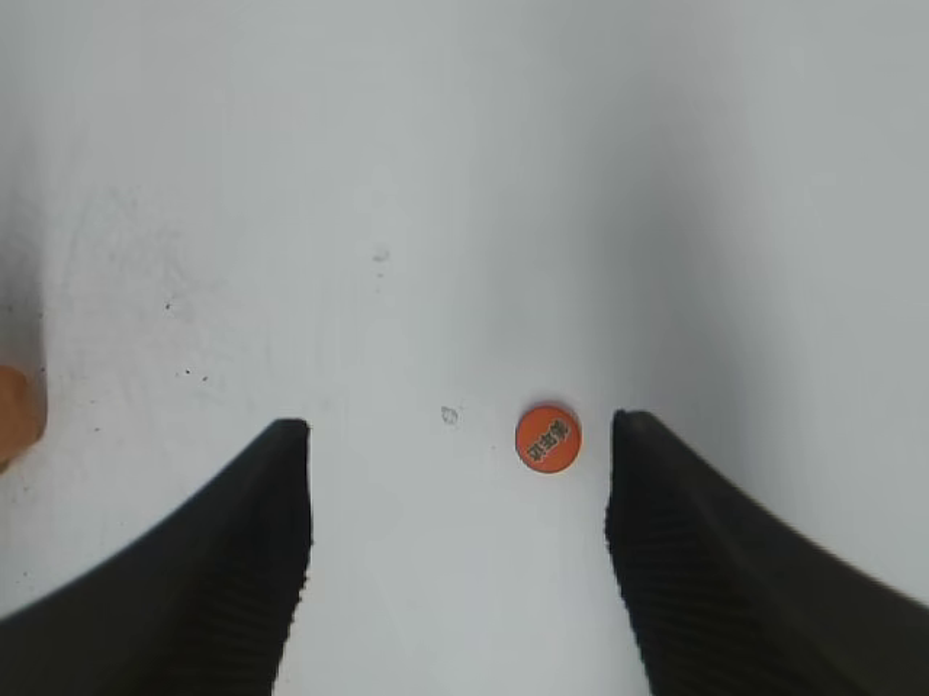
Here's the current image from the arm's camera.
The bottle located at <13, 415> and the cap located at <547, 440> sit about 25.7 centimetres from each other.
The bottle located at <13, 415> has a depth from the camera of 34.7 centimetres.
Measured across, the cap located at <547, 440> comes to 2.9 centimetres.
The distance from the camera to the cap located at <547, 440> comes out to 31.1 centimetres.
